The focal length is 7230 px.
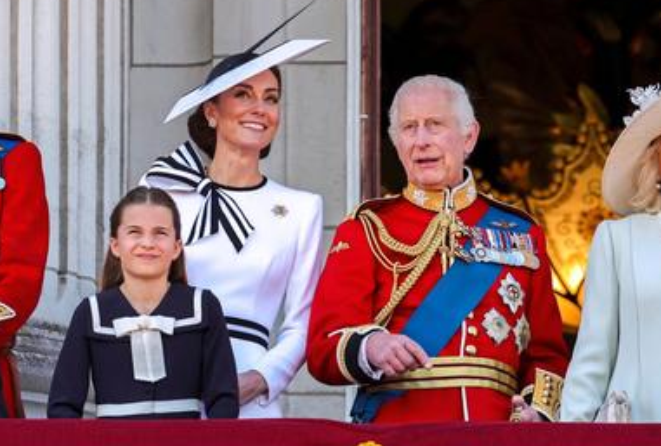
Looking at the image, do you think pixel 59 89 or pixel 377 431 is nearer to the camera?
pixel 377 431

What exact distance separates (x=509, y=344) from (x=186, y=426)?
1989 mm

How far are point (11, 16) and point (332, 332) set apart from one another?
339 cm

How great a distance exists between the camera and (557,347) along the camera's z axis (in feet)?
64.6

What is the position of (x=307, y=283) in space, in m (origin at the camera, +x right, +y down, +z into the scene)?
(-0.06, 0.17, 20.12)

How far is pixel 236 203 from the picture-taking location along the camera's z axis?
20171mm

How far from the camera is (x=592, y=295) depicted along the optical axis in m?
19.2

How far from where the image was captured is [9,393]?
64.6ft

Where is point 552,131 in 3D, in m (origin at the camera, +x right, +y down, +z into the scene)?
(1.04, -0.43, 33.72)

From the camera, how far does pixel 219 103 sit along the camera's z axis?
20.3 meters

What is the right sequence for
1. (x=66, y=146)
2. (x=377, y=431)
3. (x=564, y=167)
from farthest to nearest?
(x=564, y=167) → (x=66, y=146) → (x=377, y=431)

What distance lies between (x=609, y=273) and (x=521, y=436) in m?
1.71

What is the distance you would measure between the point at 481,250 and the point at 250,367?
2.32 ft

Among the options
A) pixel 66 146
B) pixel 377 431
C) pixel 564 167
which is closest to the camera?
pixel 377 431

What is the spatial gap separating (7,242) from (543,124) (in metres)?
14.0

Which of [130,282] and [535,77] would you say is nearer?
[130,282]

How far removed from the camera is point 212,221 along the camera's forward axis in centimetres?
2012

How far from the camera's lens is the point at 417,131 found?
19454 mm

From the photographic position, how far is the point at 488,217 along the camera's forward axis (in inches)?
779

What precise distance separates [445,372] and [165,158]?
1679 mm

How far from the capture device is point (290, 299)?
20.1 m

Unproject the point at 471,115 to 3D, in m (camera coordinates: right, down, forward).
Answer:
(0.38, -0.29, 19.75)

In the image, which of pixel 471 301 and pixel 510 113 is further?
pixel 510 113
